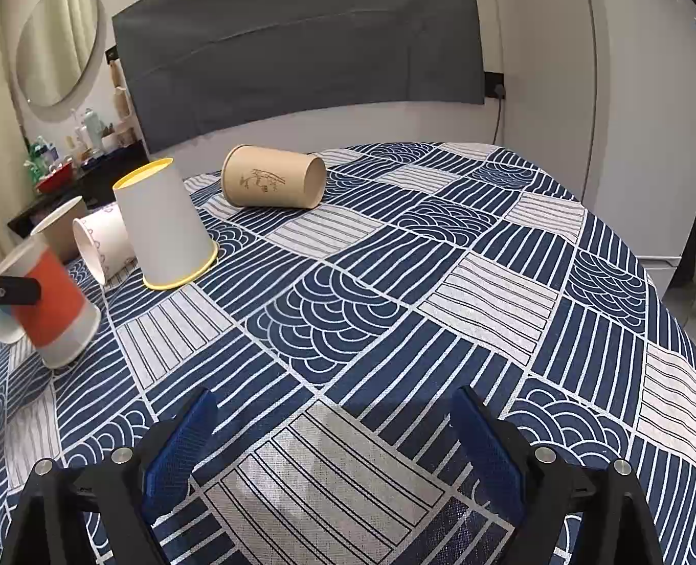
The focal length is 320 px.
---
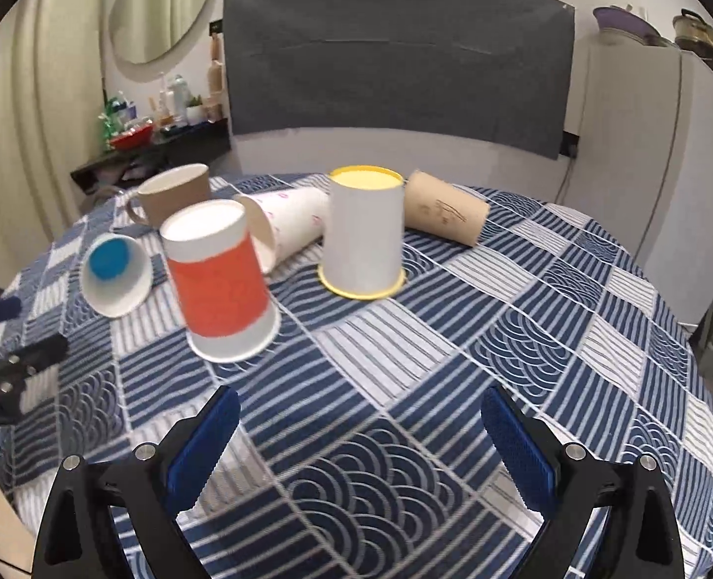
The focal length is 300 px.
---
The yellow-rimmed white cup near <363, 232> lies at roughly 0.219 metres from the camera.
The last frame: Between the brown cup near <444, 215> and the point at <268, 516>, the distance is 0.293 metres.
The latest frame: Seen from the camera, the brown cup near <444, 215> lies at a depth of 0.296 metres.
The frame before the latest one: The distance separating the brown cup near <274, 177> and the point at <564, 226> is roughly 0.271 metres.
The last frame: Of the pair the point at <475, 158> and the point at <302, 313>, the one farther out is the point at <475, 158>.
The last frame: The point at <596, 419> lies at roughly 0.152 metres from the camera.
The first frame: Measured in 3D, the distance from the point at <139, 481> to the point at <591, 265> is 0.295 metres.
